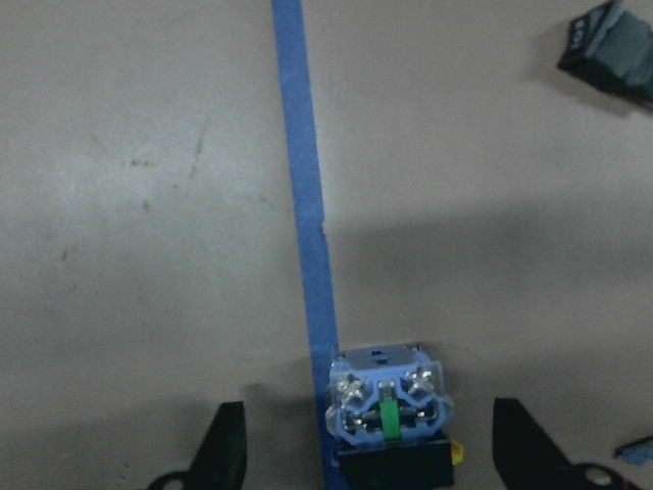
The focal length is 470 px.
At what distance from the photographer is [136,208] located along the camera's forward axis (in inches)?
6.29

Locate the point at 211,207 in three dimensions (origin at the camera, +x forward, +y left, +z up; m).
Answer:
(0.160, 0.040, 0.013)

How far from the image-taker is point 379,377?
0.137m

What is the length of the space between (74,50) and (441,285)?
0.480 ft

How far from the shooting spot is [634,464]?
0.171m

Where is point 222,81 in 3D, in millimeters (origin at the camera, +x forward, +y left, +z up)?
(158, 36, 55)

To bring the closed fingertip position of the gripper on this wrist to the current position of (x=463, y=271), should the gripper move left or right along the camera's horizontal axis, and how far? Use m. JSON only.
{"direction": "right", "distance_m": 0.034}

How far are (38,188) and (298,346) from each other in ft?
0.337

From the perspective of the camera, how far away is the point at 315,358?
0.164 meters

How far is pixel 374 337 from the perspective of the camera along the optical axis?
0.541 feet

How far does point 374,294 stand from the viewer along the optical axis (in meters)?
0.164

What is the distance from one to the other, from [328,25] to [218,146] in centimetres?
5.5

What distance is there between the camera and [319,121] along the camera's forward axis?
16.0 centimetres

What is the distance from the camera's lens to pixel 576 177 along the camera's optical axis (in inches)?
6.44

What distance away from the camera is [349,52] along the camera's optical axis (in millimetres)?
159

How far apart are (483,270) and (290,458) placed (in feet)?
0.310

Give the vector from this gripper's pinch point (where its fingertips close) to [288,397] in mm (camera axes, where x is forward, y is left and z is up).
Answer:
(5, 27, 5)

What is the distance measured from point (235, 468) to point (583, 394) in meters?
0.122

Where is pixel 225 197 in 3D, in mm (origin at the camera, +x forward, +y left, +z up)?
(160, 35, 17)

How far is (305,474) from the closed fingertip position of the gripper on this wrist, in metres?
0.032

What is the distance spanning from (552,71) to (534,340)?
9.3 cm

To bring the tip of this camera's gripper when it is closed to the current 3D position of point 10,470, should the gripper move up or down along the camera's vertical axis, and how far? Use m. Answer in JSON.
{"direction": "down", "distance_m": 0.020}
